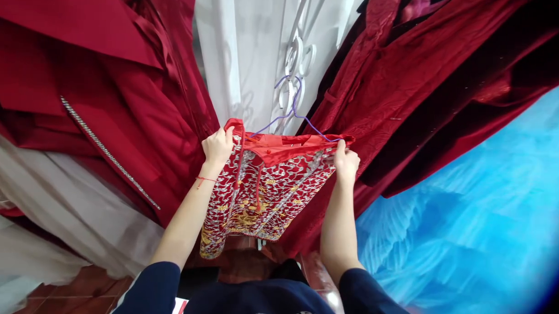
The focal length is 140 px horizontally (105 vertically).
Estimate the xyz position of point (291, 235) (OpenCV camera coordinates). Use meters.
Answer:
(0.067, 0.625, 0.895)

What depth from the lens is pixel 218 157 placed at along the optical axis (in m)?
0.305

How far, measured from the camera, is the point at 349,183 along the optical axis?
13.95 inches

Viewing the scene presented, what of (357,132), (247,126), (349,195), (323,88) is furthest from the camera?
(247,126)

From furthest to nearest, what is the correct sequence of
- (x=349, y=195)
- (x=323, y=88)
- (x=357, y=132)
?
(x=323, y=88) → (x=357, y=132) → (x=349, y=195)

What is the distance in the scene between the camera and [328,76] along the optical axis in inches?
21.70

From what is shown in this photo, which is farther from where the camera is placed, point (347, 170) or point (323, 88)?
point (323, 88)

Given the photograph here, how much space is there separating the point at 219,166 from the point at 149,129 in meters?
0.222

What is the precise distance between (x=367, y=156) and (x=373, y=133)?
0.085 meters

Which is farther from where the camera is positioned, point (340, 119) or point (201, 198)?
point (340, 119)

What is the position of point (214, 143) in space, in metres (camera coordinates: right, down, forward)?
(-0.141, -0.038, 0.293)

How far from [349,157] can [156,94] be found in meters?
0.482

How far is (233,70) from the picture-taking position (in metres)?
0.507

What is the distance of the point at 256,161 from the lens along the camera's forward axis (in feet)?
1.267

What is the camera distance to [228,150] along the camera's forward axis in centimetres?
32.0

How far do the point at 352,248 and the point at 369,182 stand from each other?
26.7 centimetres

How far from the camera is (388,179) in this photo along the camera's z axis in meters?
0.491

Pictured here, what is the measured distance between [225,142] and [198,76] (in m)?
0.325

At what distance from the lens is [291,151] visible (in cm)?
36.7

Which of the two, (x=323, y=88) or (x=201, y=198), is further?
(x=323, y=88)

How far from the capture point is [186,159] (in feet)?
1.430

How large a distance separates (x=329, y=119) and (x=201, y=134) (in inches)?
16.45

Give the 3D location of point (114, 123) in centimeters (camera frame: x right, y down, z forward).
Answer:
(-38.9, -10.7, 28.2)
